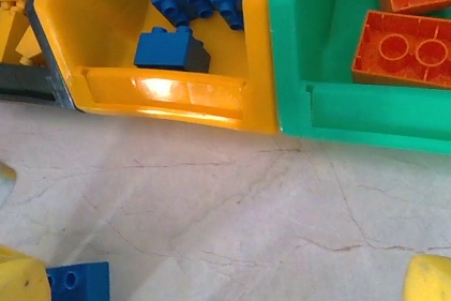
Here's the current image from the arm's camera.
1. Moving the green bin at column 394, row 131 toward the yellow bin at column 164, row 98: is that a move to the left or to the right in this view?
left
2. Moving forward 300 mm, would the gripper's fingertips go farther than the yellow bin at column 164, row 98? (yes/no)
yes
3. Would 200 mm of travel straight ahead put the fingertips short of the green bin at column 394, row 131? (yes/no)
no
